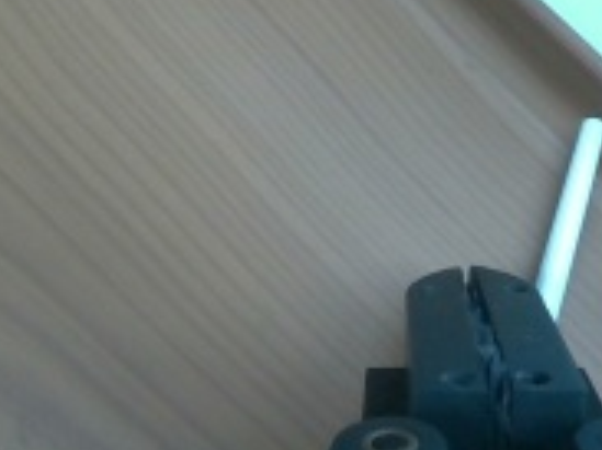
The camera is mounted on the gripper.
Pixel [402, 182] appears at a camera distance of 11.9 cm.
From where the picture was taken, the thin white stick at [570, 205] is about 11.3 cm away.
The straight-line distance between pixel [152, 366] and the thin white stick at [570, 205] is 7.2 cm.
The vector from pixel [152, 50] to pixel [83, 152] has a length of 2.1 cm.
